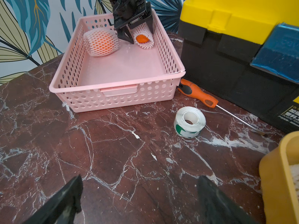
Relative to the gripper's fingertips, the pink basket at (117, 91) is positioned 0.042 m to the left, 0.010 m up and 0.169 m forward.
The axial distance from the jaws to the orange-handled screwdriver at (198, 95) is 0.204 m.
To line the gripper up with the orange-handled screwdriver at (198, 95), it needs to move 0.131 m to the right.
